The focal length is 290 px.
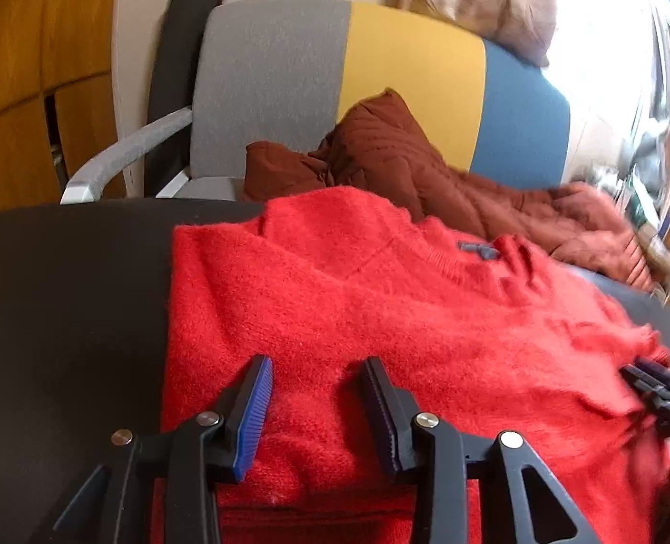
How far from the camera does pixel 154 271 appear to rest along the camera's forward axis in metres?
0.177

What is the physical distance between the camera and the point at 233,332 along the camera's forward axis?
0.118 metres

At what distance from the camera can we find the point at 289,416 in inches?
3.74

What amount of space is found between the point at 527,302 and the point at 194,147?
80.0 cm

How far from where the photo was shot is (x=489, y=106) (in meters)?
0.626

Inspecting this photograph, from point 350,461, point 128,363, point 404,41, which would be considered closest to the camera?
point 350,461

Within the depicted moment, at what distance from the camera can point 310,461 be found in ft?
0.264

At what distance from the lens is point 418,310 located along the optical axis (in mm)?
153

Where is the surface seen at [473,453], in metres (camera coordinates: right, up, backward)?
(0.041, -0.051, -0.065)

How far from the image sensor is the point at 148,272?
17.4 centimetres

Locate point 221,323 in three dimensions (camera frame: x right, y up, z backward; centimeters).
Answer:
(-5.0, -2.2, -12.1)

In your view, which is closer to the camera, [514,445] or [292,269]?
[514,445]

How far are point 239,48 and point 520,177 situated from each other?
2.793ft

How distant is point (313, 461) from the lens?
0.080 metres

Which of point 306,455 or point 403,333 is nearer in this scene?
point 306,455

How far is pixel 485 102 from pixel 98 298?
2.890 ft

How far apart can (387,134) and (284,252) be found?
0.399 meters

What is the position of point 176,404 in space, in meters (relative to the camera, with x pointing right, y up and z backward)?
(-0.061, -0.051, -0.093)

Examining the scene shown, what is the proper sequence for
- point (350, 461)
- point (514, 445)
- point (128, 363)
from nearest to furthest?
1. point (514, 445)
2. point (350, 461)
3. point (128, 363)

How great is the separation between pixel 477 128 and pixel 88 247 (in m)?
0.845

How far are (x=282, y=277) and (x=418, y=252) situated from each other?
10.3 centimetres

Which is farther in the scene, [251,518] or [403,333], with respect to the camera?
[403,333]

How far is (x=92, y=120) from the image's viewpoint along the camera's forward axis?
680mm
